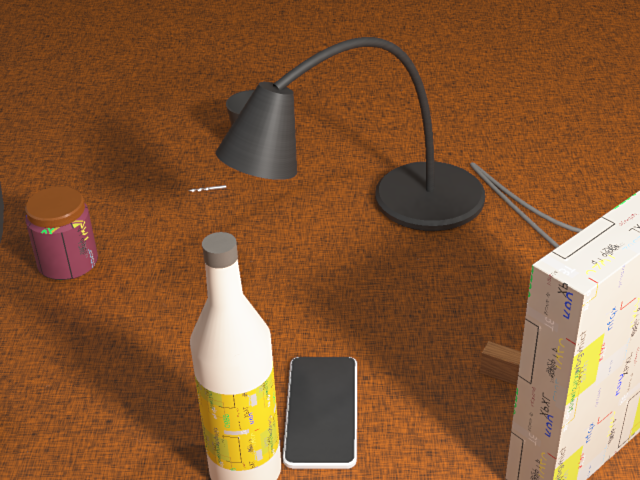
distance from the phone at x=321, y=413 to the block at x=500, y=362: 209 mm
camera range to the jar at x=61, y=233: 1284 mm
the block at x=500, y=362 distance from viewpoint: 1155 mm
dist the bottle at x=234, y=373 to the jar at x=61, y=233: 436 mm
